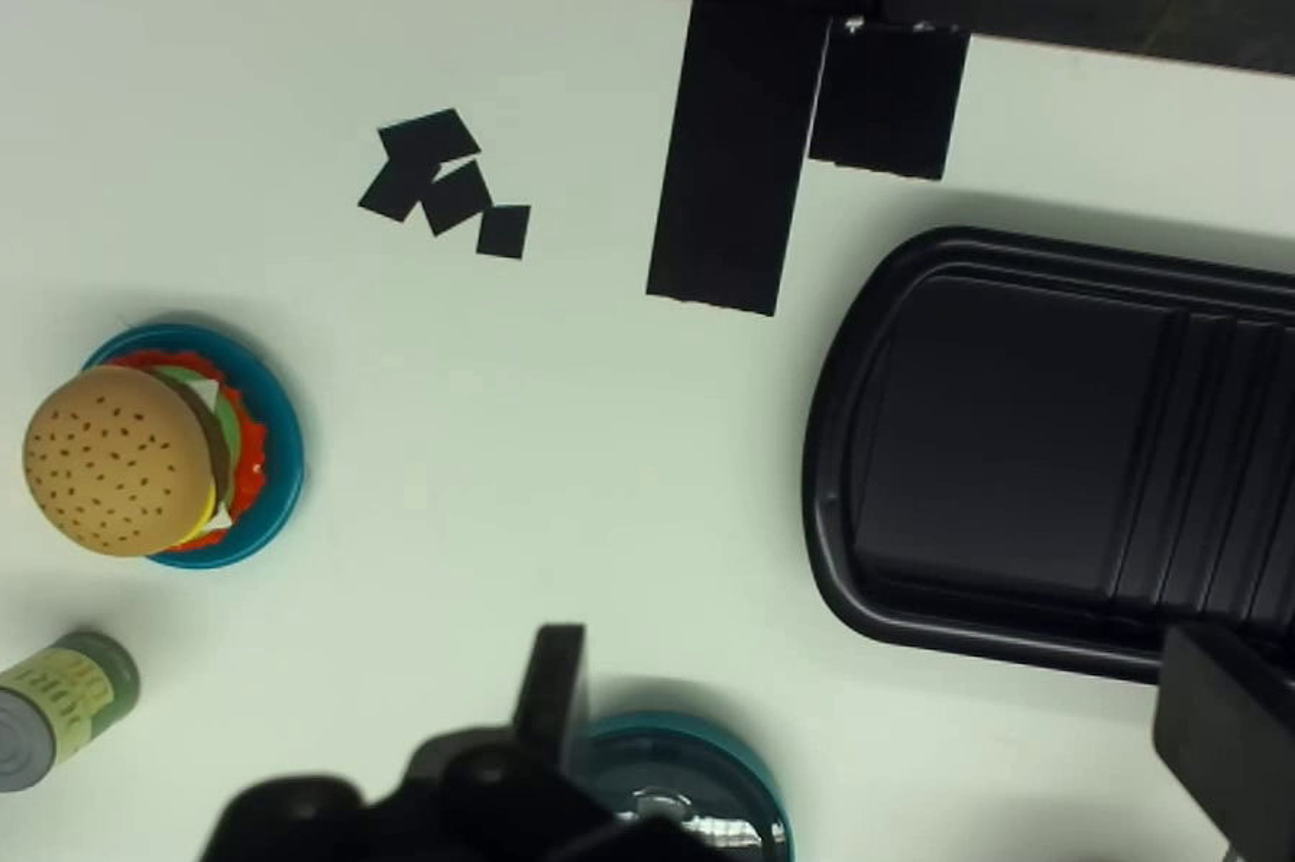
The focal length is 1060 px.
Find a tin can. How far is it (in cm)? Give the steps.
Position in the image: (31, 718)
Opposite edges: (17, 666), (68, 756)
Size in pixels = sqrt((68 - 17)^2 + (756 - 666)^2) = 103 px
True size ≈ 4.0 cm
Distance = focal length * true size / size in pixels = 1060 * 4.0 / 103 = 41.2 cm
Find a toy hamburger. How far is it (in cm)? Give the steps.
Position in the image: (159, 443)
Opposite edges: (77, 542), (265, 371)
Size in pixels = sqrt((265 - 77)^2 + (542 - 371)^2) = 254 px
True size ≈ 9.2 cm
Distance = focal length * true size / size in pixels = 1060 * 9.2 / 254 = 38.4 cm
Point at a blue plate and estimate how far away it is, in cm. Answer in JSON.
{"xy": [154, 337], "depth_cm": 41.2}
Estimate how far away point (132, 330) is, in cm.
41.5
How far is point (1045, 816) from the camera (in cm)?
44.7
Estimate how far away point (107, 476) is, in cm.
36.7
